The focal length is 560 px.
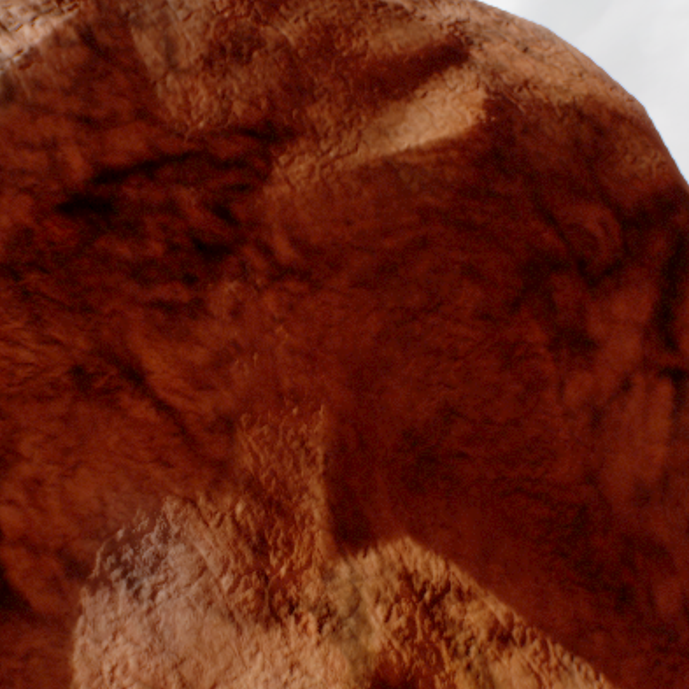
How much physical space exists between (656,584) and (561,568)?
71 centimetres

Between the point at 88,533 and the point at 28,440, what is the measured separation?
1.88 ft

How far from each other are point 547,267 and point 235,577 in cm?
300

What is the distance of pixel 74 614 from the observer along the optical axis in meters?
2.42

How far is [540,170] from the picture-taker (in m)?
4.46

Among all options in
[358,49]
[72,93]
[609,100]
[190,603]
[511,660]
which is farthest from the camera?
[609,100]

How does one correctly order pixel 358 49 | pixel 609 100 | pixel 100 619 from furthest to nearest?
pixel 609 100, pixel 358 49, pixel 100 619

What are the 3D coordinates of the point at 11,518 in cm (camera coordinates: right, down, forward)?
(-163, 85, 250)

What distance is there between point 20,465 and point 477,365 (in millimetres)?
2872

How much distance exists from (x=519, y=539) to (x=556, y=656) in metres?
0.68

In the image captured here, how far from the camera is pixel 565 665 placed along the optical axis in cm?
334

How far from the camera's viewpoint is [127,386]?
302 cm

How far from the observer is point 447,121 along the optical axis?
434 cm

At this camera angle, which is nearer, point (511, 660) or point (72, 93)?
point (511, 660)

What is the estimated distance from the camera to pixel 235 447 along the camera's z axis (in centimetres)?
314

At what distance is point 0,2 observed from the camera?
3.73 m

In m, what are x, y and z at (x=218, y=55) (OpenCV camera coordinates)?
(-0.92, -2.03, 4.03)

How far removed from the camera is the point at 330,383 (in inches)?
139

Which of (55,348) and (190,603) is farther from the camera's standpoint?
(55,348)

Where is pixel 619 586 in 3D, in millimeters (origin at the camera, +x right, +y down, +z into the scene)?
(1762, 1593, 3833)

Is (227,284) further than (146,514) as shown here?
Yes

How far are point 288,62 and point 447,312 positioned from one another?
2.13 metres

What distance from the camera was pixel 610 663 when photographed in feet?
11.4
